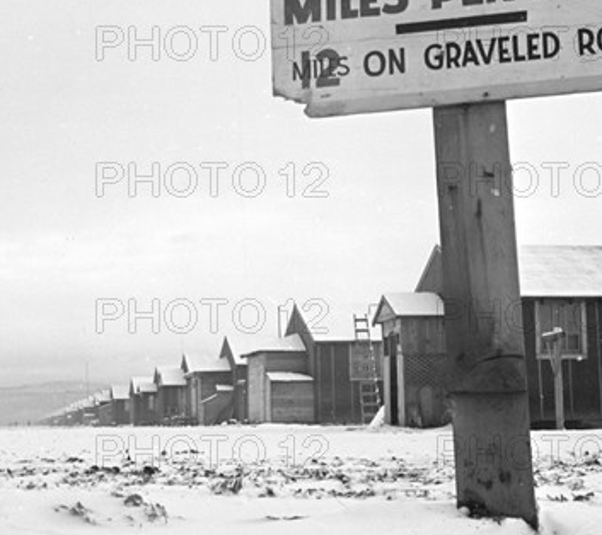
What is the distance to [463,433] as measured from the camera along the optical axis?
5.28 meters

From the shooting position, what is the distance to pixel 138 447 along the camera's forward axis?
15.7m

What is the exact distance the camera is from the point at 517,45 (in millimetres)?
5502

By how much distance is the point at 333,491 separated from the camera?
270 inches

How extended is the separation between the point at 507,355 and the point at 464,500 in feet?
2.32

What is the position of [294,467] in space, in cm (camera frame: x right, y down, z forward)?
(-6, 177, 979)

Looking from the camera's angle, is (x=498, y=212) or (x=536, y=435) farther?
(x=536, y=435)

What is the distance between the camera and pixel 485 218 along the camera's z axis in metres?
5.33

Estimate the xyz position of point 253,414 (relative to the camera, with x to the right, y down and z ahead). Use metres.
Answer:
(-2.12, 6.52, 48.85)

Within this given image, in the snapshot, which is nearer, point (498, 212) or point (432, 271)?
point (498, 212)

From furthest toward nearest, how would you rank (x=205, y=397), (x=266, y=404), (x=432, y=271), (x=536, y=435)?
1. (x=205, y=397)
2. (x=266, y=404)
3. (x=432, y=271)
4. (x=536, y=435)

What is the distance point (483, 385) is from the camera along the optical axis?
5.22m

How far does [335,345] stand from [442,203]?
4020cm

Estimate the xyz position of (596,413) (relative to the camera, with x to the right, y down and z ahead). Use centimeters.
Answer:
(884, 436, 3345)

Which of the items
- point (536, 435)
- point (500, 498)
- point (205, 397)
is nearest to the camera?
point (500, 498)

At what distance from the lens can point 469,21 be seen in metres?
5.57

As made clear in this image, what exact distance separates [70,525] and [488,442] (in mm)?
2028

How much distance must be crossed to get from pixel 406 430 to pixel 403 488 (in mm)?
23167

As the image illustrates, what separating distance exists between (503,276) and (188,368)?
5338 cm

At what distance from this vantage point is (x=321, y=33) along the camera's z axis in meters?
5.71

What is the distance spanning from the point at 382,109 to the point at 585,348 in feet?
96.9

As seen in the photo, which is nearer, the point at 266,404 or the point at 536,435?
the point at 536,435

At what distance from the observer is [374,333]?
4540cm
